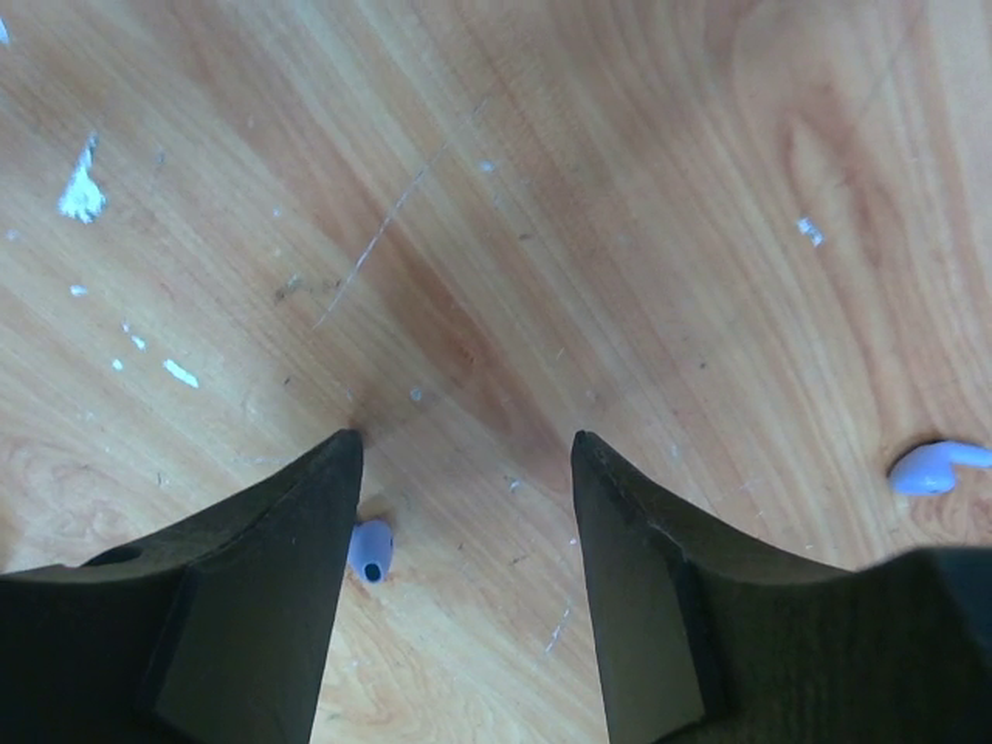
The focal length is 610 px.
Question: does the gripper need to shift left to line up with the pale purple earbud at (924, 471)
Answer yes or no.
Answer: No.

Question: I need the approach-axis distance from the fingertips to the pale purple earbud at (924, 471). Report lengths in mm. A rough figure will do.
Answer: 10

